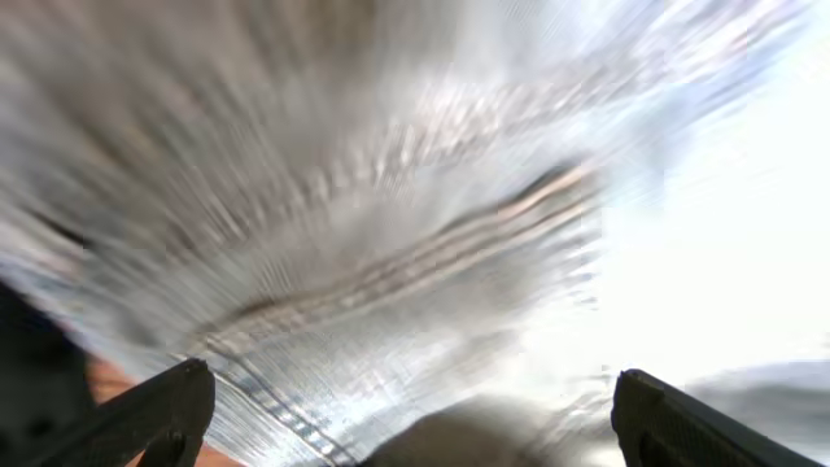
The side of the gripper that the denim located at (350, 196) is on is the left.
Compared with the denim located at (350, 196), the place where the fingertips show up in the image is lower.
